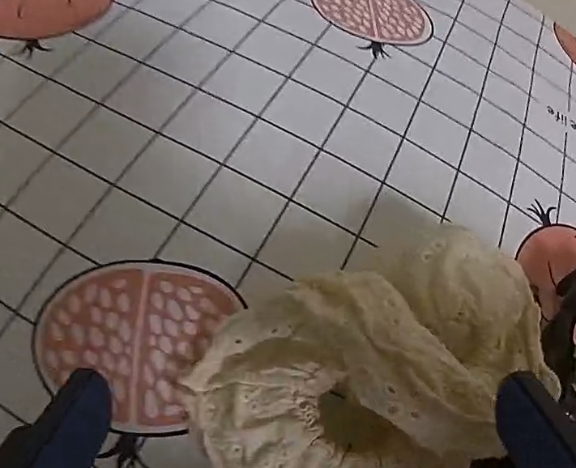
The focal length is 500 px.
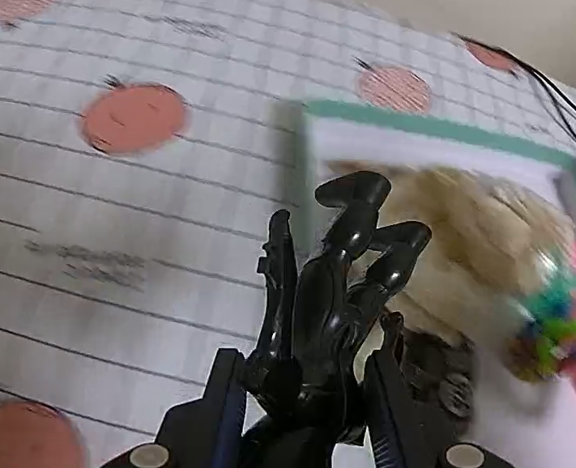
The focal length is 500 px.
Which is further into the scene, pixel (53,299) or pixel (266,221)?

pixel (266,221)

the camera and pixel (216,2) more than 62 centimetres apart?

no

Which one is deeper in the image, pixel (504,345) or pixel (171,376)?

pixel (504,345)

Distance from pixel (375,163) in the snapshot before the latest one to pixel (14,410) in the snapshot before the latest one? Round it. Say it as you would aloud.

seventeen centimetres

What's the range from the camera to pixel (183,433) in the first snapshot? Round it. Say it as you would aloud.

fourteen centimetres

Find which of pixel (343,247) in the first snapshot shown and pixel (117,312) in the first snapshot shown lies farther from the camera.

pixel (343,247) in the first snapshot shown

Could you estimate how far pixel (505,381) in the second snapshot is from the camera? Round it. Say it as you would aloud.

twenty-six centimetres

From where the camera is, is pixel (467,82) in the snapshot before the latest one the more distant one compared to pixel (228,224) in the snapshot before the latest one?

yes

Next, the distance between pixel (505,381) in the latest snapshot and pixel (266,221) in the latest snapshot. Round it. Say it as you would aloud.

seventeen centimetres

